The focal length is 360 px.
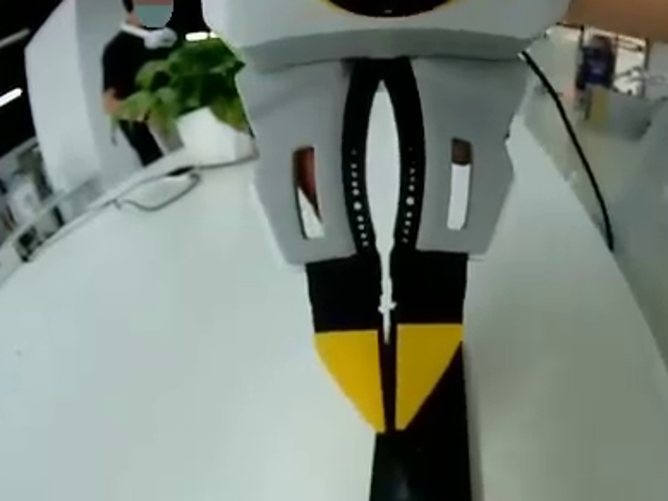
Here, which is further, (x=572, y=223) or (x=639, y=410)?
(x=572, y=223)

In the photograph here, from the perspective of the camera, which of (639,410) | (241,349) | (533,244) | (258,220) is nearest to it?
(639,410)

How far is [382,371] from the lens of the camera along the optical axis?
0.112 m

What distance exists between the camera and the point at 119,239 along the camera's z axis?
1.594ft

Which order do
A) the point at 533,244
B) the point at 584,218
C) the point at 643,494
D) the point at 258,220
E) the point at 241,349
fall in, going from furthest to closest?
the point at 258,220
the point at 584,218
the point at 533,244
the point at 241,349
the point at 643,494

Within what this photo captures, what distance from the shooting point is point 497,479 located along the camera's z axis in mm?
107

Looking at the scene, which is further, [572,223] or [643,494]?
[572,223]

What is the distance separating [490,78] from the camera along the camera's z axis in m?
0.090

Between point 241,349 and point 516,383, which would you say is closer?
point 516,383

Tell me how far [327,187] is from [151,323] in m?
0.224

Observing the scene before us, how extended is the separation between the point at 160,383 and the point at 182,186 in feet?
1.703

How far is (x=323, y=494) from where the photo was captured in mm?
120

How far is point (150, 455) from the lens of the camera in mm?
153

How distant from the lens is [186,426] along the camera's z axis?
0.165 metres

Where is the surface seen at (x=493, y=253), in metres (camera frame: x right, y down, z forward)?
(0.111, -0.001, 0.240)

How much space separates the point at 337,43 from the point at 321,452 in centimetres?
14.8

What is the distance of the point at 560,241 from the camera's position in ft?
0.796

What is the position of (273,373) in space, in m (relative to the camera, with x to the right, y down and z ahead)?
(-0.034, 0.063, 0.185)

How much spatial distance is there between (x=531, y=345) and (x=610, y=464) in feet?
0.247

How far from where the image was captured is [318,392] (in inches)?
6.57

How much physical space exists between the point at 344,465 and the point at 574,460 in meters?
0.096

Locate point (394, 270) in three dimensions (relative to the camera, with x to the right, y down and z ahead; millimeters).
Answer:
(18, 6, 108)

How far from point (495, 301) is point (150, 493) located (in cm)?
21.7
